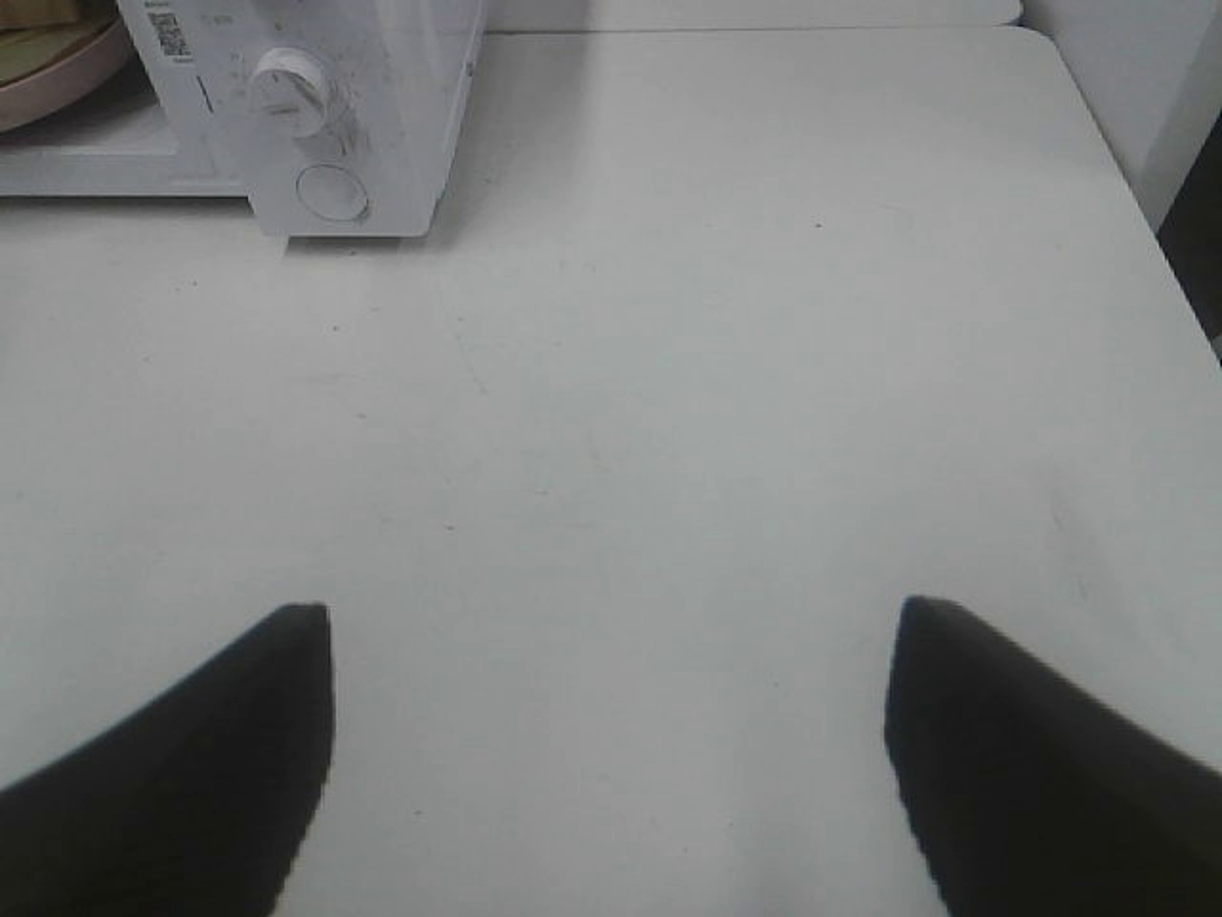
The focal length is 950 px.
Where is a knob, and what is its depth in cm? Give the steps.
Location: (294, 94)
Endpoints: (271, 123), (318, 60)
Span in the image = sqrt((318 - 271)^2 + (123 - 60)^2) = 79 px
Real span ≈ 3.7 cm
Distance = focal length * real span / span in the image = 950 * 3.7 / 79 = 44.5 cm
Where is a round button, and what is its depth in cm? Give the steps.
Location: (333, 191)
Endpoints: (298, 192), (365, 192)
Span in the image = 365 - 298 = 67 px
Real span ≈ 3.5 cm
Distance = focal length * real span / span in the image = 950 * 3.5 / 67 = 49.6 cm
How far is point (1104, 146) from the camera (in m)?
0.58
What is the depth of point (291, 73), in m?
0.43
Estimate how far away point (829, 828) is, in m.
0.33
